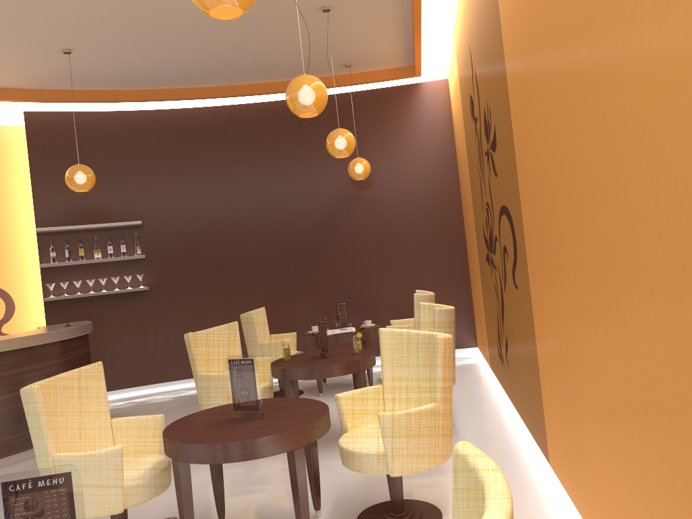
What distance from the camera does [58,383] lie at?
11.0 feet

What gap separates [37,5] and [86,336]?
10.7 ft

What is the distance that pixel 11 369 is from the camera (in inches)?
208

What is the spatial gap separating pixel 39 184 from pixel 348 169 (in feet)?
12.9

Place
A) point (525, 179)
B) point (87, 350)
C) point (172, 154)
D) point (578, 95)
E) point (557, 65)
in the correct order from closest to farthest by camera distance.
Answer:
1. point (578, 95)
2. point (557, 65)
3. point (525, 179)
4. point (87, 350)
5. point (172, 154)

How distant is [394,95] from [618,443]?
6799 mm

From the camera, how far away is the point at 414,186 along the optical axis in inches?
326

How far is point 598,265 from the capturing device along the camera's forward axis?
2.16 m

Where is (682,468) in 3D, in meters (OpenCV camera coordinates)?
(0.90, 0.56, 1.60)

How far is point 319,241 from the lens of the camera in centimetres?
836

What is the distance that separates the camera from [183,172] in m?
8.22

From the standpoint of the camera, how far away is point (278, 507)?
12.0ft

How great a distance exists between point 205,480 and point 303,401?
4.55 ft

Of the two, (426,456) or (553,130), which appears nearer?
(553,130)

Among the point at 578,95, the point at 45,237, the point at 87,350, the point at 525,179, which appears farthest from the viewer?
the point at 45,237

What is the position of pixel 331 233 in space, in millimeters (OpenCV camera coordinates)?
(-203, -363, 8357)

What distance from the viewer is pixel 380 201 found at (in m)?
8.31

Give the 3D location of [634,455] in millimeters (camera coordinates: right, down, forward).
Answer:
(956, 650, 1983)

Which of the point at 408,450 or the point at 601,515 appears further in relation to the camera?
the point at 408,450

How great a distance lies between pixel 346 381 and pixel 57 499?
234 inches

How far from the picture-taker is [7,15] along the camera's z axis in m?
5.42

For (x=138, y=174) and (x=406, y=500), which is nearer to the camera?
(x=406, y=500)

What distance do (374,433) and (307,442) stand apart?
0.60 metres
